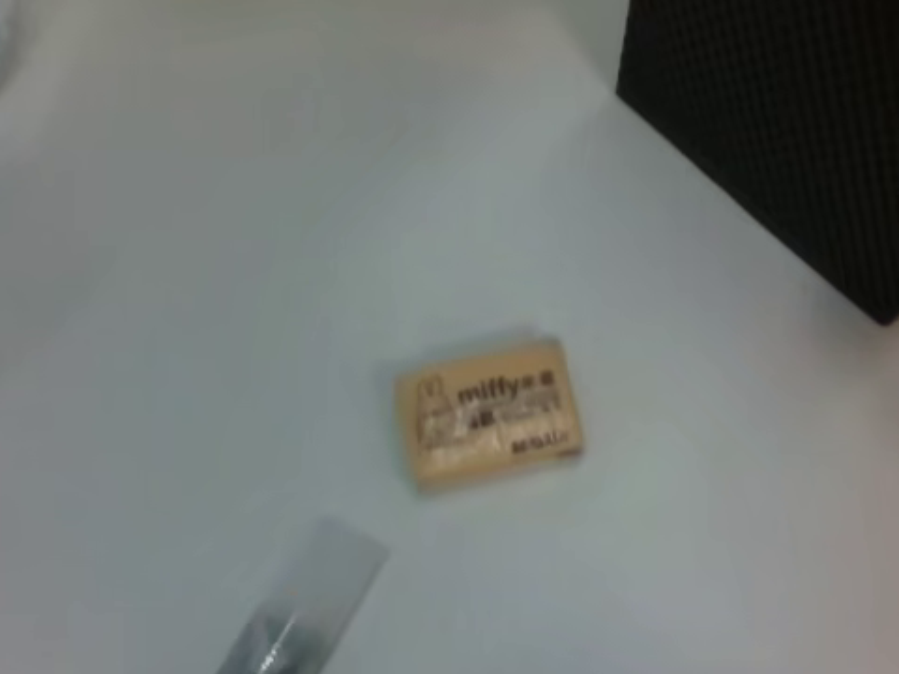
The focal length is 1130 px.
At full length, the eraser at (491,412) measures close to 0.031 metres.
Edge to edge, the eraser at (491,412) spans 0.022 metres.
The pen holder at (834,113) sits 0.176 metres from the camera.
